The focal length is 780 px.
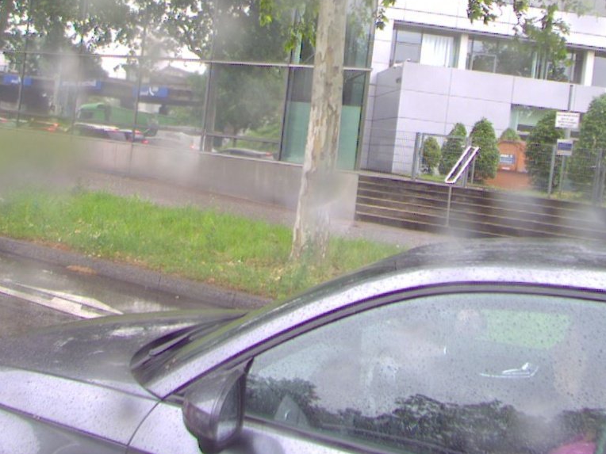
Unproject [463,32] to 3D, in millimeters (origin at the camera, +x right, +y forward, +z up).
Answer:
(9011, 43742, 10575)

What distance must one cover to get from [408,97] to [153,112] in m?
17.8

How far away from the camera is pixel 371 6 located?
12974 mm

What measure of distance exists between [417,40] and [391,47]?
3.13m

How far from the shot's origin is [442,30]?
43.6 meters

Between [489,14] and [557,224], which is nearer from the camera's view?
[489,14]

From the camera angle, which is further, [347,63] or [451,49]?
[451,49]

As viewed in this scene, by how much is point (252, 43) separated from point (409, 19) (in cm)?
1717

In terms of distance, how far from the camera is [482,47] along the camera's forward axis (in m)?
45.7

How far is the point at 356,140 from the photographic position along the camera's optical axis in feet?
63.7

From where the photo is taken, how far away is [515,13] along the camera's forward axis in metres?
11.9

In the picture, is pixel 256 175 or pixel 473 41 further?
pixel 473 41

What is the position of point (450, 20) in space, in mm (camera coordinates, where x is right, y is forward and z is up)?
(8197, 43406, 11091)

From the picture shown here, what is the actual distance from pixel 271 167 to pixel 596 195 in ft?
26.1

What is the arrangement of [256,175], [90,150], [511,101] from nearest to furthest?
1. [256,175]
2. [90,150]
3. [511,101]

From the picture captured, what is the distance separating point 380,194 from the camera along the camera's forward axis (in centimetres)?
1998

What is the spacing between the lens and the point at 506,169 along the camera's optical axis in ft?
108

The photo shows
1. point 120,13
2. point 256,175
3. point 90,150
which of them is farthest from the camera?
point 120,13

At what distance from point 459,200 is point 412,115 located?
18.9 m

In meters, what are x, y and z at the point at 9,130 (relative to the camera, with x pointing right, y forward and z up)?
(-9.77, 25.53, 3.11)

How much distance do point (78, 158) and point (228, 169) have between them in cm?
550

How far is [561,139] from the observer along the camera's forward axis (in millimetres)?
23451

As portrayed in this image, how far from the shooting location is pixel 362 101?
63.2 ft
